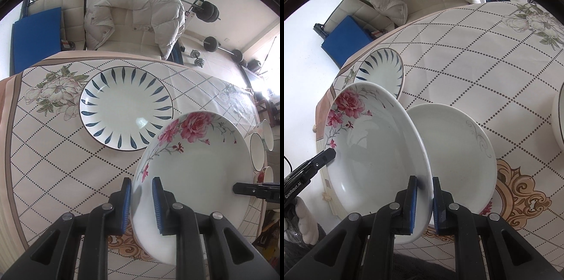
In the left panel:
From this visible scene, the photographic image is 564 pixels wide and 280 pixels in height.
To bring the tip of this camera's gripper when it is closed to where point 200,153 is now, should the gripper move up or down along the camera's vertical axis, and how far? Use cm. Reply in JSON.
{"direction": "up", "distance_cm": 2.4}

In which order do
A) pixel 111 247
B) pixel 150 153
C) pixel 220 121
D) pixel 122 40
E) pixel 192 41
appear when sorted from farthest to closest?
1. pixel 192 41
2. pixel 122 40
3. pixel 111 247
4. pixel 220 121
5. pixel 150 153

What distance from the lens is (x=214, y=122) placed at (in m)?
0.156

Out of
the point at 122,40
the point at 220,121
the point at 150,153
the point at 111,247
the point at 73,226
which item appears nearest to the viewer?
the point at 73,226

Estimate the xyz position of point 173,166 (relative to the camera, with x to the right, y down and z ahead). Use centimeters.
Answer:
(3.9, 3.1, 14.7)

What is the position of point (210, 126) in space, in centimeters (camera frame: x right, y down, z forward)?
(9.4, -1.9, 15.8)

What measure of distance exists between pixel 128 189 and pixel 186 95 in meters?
0.291

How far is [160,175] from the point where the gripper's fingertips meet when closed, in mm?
24

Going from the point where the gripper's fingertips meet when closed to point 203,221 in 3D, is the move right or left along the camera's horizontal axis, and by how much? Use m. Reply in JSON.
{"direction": "right", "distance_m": 0.039}

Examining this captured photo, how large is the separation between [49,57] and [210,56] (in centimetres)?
221.0

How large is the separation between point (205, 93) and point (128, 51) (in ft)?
1.958

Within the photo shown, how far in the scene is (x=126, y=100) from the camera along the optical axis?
0.267 m

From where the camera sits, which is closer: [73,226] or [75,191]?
[73,226]

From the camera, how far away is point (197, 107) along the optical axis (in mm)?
310

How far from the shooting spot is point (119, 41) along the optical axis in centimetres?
66.4

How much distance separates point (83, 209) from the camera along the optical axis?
20.6 centimetres

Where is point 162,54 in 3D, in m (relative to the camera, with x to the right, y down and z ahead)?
(0.142, -0.563, 0.726)

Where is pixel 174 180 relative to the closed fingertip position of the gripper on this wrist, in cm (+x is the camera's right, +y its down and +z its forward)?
(4.1, 0.7, 1.8)

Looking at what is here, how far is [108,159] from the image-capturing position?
9.36 inches

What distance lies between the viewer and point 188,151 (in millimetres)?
156

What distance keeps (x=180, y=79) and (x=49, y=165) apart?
37.1 cm

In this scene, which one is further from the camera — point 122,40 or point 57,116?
point 122,40

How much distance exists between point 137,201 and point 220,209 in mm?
147

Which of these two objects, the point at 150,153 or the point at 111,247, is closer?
the point at 150,153

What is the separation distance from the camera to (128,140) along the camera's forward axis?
0.797 feet

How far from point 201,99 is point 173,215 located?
1.088ft

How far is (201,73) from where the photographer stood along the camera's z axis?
34.8 cm
